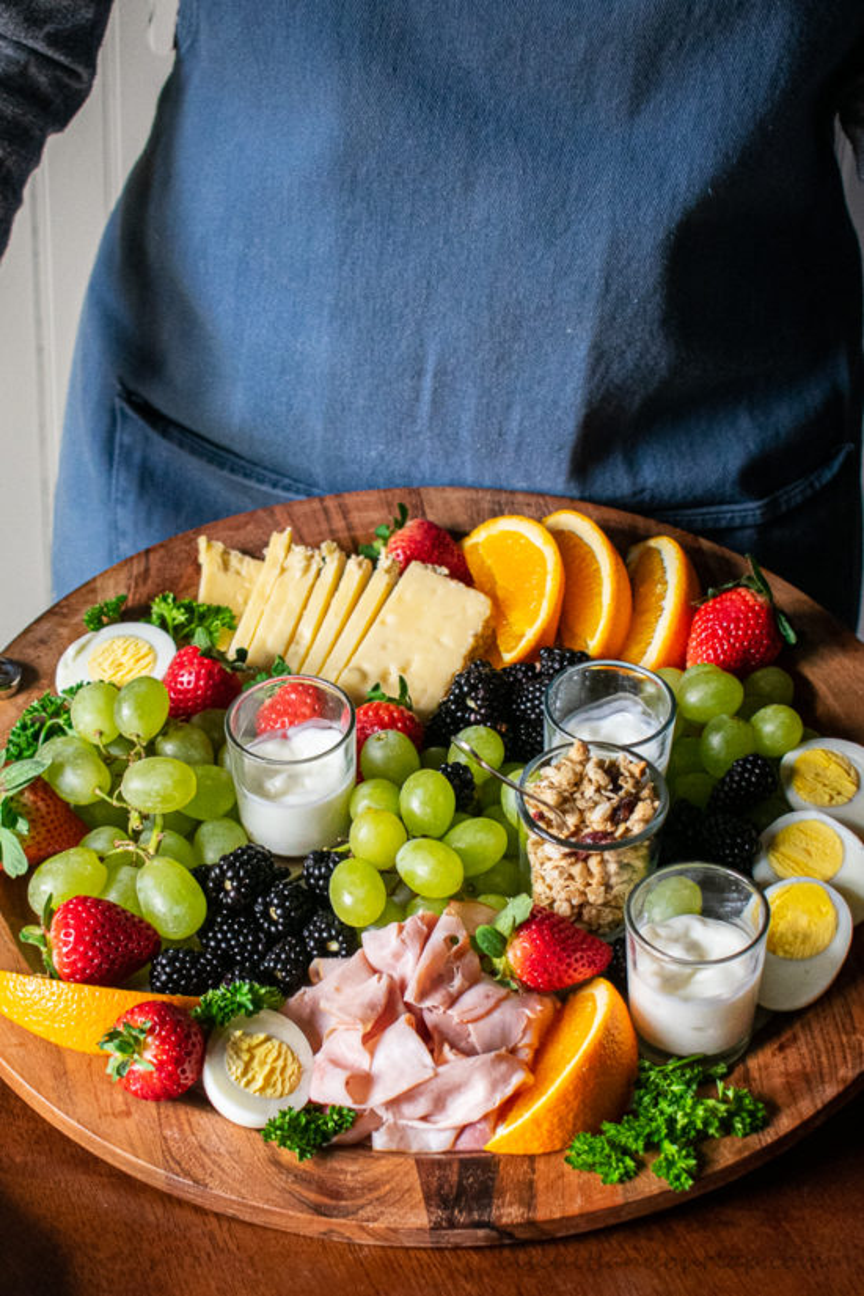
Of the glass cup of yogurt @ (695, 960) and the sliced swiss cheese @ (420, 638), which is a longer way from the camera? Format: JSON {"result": "sliced swiss cheese"}
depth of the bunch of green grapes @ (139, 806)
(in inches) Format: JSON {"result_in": 33.0}
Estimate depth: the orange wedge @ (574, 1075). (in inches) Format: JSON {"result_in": 28.9}
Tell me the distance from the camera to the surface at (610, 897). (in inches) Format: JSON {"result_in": 31.7}
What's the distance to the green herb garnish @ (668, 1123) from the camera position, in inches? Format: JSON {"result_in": 29.0}
